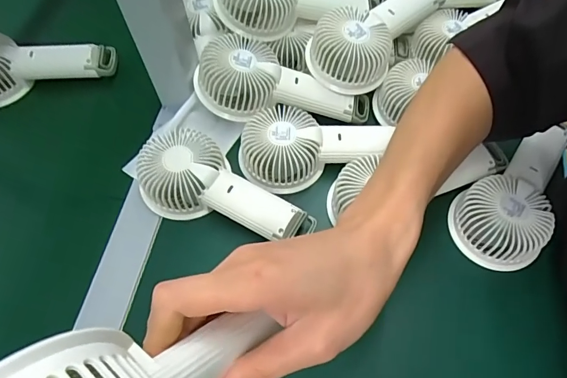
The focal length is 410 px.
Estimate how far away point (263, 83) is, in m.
0.417
